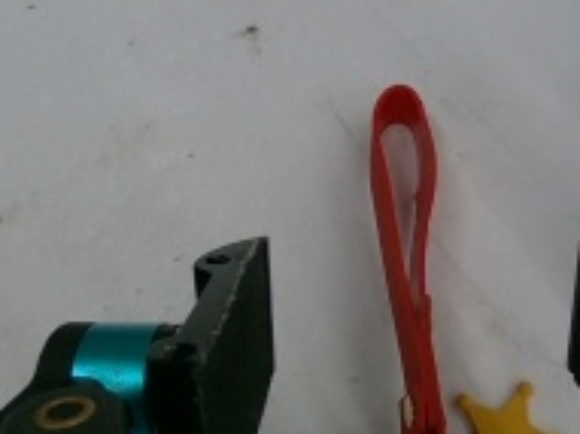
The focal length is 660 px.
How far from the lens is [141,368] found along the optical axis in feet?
0.26

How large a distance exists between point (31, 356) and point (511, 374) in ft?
0.45

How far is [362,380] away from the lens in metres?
0.17

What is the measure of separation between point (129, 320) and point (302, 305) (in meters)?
0.05

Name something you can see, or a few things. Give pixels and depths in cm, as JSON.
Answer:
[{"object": "yellow star", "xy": [511, 432], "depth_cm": 16.0}, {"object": "red strap", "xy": [402, 226], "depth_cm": 19.2}]

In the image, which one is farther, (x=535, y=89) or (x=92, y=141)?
(x=92, y=141)

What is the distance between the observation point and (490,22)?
0.22 m

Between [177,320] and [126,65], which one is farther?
[126,65]

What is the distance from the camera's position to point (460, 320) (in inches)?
6.95

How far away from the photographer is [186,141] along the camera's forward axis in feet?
0.72

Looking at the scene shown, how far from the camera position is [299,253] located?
0.20 metres

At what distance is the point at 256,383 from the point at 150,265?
0.12 meters

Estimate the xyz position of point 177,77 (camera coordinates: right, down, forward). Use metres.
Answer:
(-0.037, -0.047, 0.234)

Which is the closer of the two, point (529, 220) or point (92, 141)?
point (529, 220)

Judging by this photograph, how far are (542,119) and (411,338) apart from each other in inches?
3.39

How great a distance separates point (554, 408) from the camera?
162mm

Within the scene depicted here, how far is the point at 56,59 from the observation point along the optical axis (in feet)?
0.81

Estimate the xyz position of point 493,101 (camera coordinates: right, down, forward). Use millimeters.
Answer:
(64, -36, 205)
